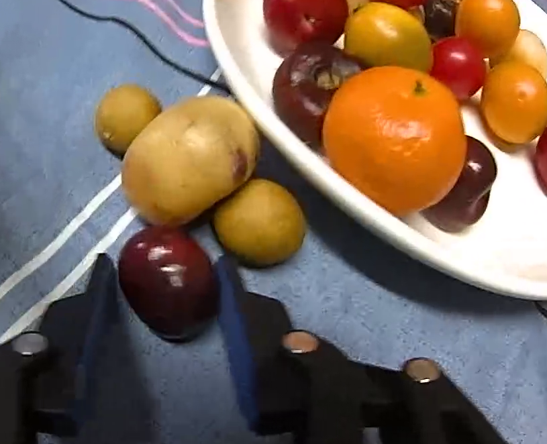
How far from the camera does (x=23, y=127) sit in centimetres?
13.7

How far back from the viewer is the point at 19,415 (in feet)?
0.176

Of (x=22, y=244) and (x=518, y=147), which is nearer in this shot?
(x=22, y=244)

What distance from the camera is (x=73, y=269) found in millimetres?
120

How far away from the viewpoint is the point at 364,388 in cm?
7.6

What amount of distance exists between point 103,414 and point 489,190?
0.470ft

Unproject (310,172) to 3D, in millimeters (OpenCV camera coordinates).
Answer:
(10, -13, 115)

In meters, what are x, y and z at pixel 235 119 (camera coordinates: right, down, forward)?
(-0.011, -0.029, 0.115)

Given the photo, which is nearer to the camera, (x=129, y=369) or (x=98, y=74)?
(x=129, y=369)

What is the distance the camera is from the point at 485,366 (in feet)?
0.421

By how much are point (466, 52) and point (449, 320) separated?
0.116 meters

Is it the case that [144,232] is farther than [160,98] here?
No

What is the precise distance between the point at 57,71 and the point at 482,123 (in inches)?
8.02

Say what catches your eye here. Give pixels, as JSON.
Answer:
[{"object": "white plate", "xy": [528, 253]}]

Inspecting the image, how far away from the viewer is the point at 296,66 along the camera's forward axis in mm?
141

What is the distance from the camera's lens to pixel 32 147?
13.5cm

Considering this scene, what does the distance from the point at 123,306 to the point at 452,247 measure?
114 millimetres

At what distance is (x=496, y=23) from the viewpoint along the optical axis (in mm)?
162
